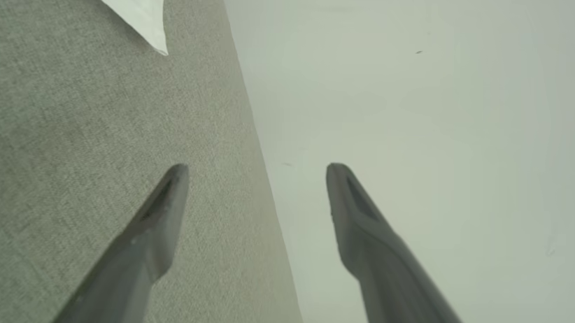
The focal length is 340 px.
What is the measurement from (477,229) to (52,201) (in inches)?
30.69

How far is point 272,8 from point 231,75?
0.780 feet

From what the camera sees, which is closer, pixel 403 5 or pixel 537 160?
pixel 403 5

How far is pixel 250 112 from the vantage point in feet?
1.43

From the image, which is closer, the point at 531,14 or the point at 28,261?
the point at 28,261

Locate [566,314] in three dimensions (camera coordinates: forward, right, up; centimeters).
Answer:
(81.5, 65.0, -35.7)

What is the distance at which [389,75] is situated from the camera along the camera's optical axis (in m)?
0.59

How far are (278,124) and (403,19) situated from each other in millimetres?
266

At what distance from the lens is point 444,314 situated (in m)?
0.07

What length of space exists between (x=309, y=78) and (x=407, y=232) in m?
0.39

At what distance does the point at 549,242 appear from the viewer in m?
0.72

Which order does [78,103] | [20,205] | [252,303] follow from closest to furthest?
[20,205]
[78,103]
[252,303]

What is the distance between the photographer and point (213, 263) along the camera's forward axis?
0.26 m

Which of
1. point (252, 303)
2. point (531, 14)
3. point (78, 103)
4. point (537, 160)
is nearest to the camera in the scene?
point (78, 103)

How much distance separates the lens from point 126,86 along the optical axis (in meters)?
0.18

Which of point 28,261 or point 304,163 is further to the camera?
point 304,163

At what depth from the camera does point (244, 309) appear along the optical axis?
1.031 feet

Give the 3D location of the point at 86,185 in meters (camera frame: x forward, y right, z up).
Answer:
(0.148, -0.093, -0.011)

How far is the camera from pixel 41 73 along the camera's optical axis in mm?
129

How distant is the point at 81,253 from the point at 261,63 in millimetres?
493

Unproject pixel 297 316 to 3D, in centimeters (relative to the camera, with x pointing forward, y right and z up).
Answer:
(56.5, 1.8, -26.0)

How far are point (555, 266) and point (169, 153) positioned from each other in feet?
2.86

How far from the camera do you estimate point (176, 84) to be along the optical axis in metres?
0.23
